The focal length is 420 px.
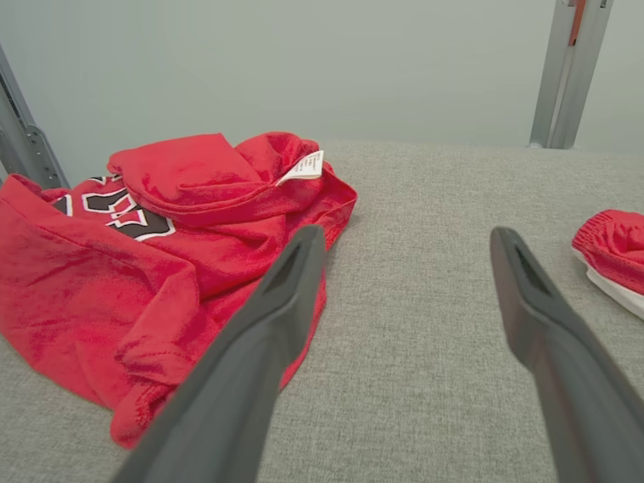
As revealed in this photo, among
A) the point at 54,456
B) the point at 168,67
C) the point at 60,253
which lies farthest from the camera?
the point at 168,67

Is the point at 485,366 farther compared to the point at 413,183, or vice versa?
the point at 413,183

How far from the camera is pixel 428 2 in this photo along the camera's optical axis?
1.960ft

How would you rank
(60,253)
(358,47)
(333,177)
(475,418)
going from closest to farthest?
1. (475,418)
2. (60,253)
3. (333,177)
4. (358,47)

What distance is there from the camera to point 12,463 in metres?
0.21

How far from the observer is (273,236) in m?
0.26

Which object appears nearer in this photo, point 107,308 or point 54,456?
point 54,456

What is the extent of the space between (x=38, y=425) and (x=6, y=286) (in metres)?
0.07

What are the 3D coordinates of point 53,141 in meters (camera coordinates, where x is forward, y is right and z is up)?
(0.939, -0.551, 0.210)

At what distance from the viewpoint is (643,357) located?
190mm

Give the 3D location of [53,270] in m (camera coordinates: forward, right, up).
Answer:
(0.241, -0.138, -0.015)

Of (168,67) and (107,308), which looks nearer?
(107,308)

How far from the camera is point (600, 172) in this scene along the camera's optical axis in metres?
0.34

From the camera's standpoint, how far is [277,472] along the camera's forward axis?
0.18m

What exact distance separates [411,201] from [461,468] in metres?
0.20

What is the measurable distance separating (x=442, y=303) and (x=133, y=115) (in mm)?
802

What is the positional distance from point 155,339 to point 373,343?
10.3cm

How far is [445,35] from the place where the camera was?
0.62m

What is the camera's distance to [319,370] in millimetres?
216

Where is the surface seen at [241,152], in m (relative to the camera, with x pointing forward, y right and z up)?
(0.319, -0.058, 0.067)

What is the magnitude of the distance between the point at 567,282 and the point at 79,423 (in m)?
0.27

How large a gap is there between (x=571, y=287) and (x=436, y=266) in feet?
0.27

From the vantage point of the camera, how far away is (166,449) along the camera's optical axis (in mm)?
61
